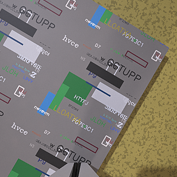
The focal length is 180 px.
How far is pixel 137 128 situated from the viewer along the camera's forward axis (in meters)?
0.159

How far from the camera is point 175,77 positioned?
160 millimetres

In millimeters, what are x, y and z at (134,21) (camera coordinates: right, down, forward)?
(40, -59, 156)

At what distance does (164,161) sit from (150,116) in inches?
1.68

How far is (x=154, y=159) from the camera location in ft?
0.526

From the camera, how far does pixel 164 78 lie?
159mm

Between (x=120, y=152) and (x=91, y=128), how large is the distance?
0.039 m

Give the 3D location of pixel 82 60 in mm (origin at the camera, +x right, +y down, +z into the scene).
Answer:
(-5, -22, 142)

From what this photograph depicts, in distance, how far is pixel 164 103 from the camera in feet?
0.524

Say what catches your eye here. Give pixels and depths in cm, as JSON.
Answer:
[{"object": "book", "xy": [32, 84], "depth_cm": 14.1}]

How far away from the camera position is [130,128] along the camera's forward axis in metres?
0.158

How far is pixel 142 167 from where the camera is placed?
16.0 centimetres

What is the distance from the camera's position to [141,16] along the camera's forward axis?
157 mm

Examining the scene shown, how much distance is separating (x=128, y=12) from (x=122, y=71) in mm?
54
